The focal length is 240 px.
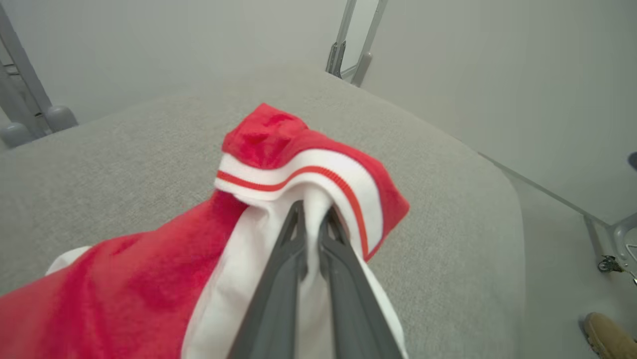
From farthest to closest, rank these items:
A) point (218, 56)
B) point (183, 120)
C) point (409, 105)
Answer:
point (409, 105) > point (218, 56) > point (183, 120)

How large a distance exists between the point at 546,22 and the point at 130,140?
1.083 m

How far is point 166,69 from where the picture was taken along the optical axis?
57.1 cm

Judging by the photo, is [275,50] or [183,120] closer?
[183,120]

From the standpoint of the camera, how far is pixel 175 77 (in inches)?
23.12

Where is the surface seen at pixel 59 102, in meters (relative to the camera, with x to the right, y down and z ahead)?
(-0.493, -0.169, 0.436)

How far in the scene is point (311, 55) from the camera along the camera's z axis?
0.992 metres

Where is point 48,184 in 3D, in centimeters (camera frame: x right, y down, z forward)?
(-20.7, -0.5, 17.6)

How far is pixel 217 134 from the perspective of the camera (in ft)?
0.896

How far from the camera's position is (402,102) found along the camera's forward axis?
1022 mm

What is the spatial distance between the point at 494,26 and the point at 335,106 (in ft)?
2.431

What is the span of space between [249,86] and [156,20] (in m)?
0.320

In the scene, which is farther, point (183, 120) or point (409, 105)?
point (409, 105)

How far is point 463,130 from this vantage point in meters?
0.991

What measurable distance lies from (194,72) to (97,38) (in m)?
0.219

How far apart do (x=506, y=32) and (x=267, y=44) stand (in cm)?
77.3

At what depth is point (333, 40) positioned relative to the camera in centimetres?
104.5

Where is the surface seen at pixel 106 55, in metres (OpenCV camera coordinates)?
(-0.416, -0.266, 0.455)

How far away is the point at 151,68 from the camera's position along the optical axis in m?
0.542

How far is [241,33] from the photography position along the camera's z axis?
675mm

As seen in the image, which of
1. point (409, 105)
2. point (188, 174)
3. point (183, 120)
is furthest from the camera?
point (409, 105)

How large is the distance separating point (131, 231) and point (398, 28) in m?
1.036

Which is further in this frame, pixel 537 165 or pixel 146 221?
pixel 537 165
